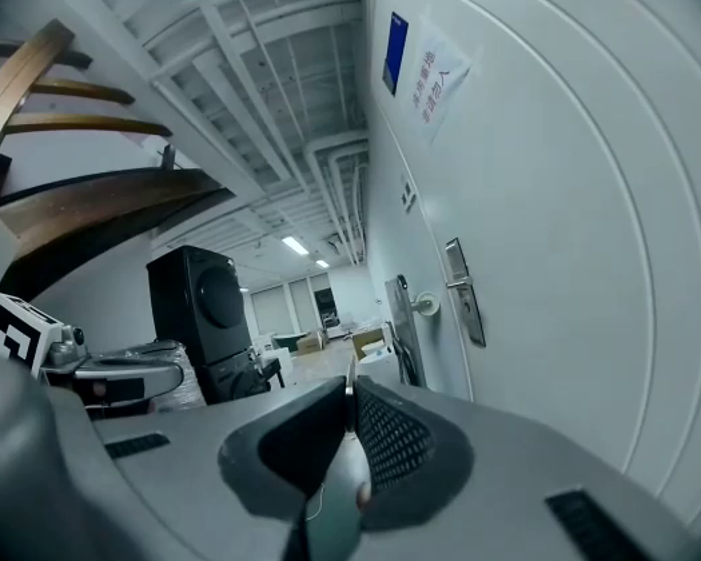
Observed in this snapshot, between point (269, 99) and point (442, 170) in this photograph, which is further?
point (269, 99)

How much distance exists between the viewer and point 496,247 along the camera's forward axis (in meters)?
0.39

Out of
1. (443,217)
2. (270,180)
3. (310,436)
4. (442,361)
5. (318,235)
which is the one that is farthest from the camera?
(318,235)

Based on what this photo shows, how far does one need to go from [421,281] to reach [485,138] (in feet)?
2.97

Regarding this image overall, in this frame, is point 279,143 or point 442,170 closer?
point 442,170

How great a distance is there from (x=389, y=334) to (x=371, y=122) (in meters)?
3.10

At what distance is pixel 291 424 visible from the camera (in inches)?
2.53

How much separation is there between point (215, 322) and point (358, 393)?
1.51 meters

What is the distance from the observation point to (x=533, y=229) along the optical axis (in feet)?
0.91

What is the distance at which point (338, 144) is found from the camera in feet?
4.80

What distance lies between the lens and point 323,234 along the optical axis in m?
3.65

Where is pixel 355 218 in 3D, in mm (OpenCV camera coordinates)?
(81, -966, 3059)

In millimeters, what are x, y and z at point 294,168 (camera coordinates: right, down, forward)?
(-493, -973, 1602)

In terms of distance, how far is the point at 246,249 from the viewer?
3.30m

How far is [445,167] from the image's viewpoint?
48.6cm

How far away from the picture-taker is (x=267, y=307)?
483.4cm

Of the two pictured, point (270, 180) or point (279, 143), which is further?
point (270, 180)

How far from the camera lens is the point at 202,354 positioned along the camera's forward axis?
1.08m

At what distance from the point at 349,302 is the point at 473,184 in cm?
419.7

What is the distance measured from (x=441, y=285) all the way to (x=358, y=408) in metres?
0.87

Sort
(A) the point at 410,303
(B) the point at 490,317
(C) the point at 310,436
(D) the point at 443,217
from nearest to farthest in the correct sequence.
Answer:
1. (C) the point at 310,436
2. (B) the point at 490,317
3. (D) the point at 443,217
4. (A) the point at 410,303

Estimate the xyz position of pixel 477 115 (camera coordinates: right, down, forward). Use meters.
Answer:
(0.255, -0.334, 0.298)

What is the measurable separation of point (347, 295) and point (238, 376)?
10.968 ft
